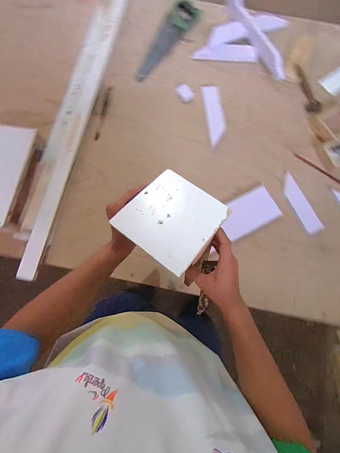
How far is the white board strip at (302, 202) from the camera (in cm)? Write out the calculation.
Edge pixels: (285, 176), (319, 231)
Physical span ≈ 21.8 cm
Span in pixels = √((319 - 285)² + (231 - 176)²) = 65 px
Focal length ≈ 220 px
Distance from the camera = focal length × physical span / span in pixels = 220 × 21.8 / 65 = 73.8 cm
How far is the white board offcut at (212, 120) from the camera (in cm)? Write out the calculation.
Edge pixels: (206, 86), (216, 145)
Physical span ≈ 22.5 cm
Span in pixels = √((216 - 206)² + (145 - 86)²) = 60 px
Distance from the camera = focal length × physical span / span in pixels = 220 × 22.5 / 60 = 82.5 cm
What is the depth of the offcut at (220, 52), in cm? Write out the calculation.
Edge pixels: (192, 54), (257, 57)
Physical span ≈ 26.5 cm
Span in pixels = √((257 - 192)² + (57 - 54)²) = 65 px
Distance from the camera = focal length × physical span / span in pixels = 220 × 26.5 / 65 = 89.7 cm
